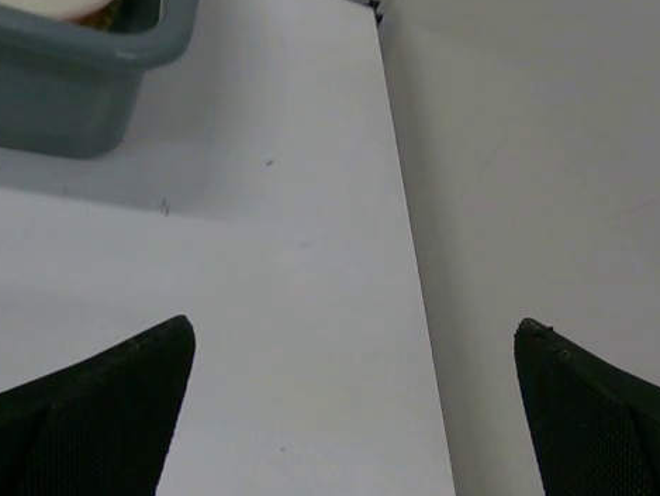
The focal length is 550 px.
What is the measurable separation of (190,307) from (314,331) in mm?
98

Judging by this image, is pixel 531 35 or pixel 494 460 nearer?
pixel 494 460

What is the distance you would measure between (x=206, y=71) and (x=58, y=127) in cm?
18.1

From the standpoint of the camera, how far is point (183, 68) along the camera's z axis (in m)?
0.538

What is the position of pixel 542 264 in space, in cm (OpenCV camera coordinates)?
(16.5, 1.3, 41.7)

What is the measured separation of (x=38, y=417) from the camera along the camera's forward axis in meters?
0.085

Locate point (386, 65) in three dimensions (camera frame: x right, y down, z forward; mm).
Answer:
(74, -238, 722)

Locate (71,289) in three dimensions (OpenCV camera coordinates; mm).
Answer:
(-177, 29, 392)

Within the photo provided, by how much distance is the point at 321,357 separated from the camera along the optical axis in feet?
1.437

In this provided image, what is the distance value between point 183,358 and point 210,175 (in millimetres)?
358

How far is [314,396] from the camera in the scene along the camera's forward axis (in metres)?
0.420

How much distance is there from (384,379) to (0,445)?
0.393 meters

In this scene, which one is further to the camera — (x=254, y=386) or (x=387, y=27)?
(x=387, y=27)

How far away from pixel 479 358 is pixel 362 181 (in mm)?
207

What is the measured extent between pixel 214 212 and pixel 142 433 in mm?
360

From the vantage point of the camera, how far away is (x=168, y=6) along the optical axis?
35.0cm

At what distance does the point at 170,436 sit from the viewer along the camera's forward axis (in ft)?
0.449

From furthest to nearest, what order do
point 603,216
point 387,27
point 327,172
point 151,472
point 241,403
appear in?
point 387,27
point 327,172
point 241,403
point 603,216
point 151,472

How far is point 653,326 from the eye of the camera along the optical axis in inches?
12.64

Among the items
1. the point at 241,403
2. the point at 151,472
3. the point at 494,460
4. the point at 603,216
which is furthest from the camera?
the point at 494,460

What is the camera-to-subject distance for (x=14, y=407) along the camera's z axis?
0.292 ft

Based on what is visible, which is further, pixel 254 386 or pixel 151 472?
pixel 254 386

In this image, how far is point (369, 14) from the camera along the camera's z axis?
0.714 meters
